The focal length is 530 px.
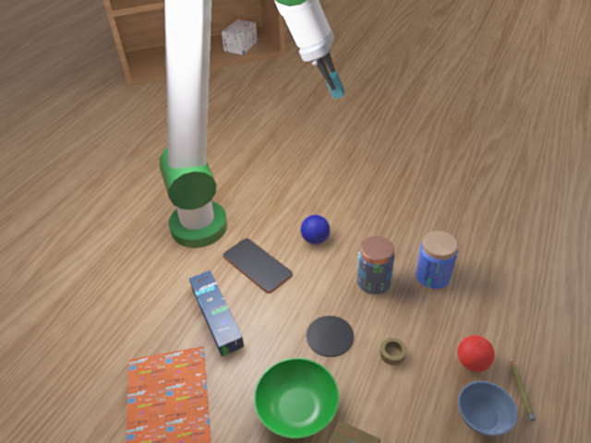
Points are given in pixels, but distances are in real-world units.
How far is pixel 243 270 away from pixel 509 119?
0.903m

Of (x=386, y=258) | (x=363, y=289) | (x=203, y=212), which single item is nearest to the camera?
(x=386, y=258)

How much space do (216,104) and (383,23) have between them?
0.778m

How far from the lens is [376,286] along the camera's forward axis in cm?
105.1

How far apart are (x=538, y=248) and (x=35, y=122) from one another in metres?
1.427

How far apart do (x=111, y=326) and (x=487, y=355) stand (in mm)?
709

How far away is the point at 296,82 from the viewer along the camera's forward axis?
1.693 m

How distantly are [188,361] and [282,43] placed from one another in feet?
3.951

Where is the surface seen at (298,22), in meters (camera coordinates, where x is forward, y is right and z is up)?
(0.991, 0.006, 0.374)

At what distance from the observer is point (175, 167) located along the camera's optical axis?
1.068 metres

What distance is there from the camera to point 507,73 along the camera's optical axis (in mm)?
1684

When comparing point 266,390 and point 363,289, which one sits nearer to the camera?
point 266,390

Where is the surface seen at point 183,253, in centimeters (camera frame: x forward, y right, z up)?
(117.9, -25.1, -7.1)

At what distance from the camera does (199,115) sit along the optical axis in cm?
99.7

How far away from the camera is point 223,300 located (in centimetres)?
103.7

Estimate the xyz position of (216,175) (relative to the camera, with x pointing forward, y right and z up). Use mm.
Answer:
(1370, -205, 119)

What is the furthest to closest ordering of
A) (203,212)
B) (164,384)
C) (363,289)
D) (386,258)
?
1. (203,212)
2. (363,289)
3. (386,258)
4. (164,384)

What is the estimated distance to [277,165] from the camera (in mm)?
1391

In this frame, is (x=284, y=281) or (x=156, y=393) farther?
(x=284, y=281)

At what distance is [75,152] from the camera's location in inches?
57.75

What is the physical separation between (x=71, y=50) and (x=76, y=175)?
764 millimetres

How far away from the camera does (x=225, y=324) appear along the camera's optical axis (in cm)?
99.7
